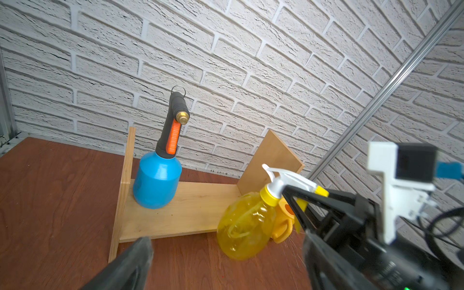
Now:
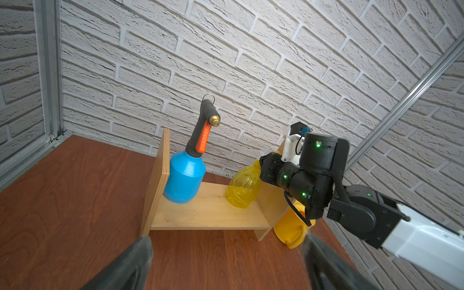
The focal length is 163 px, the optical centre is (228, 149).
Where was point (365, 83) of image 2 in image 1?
[349, 69]
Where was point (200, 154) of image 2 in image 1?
[171, 155]
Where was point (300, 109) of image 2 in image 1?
[284, 99]
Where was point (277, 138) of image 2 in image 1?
[262, 129]
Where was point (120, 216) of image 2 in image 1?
[86, 228]
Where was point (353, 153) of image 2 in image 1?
[338, 141]
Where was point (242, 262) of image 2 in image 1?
[227, 263]
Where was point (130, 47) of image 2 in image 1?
[86, 31]
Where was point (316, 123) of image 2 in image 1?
[301, 112]
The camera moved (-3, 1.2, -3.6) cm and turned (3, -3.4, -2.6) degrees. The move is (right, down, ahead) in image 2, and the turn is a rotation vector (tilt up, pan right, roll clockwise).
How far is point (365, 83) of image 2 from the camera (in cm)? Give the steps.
In image 1: (349, 69)
Lens distortion: small
Corrected for the turn = (349, 69) rotated by (-3, 3.4, 2.6) degrees = (365, 82)
Parallax in y = 82 - 83 = -1 px, too small to triangulate
Depth ≈ 62.6 cm
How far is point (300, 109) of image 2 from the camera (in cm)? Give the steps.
In image 1: (284, 99)
Lens distortion: small
Corrected for the turn = (284, 99) rotated by (-3, 3.4, 2.6) degrees = (296, 110)
Parallax in x = 296 - 300 = -4 px, too small to triangulate
Depth ≈ 64.6 cm
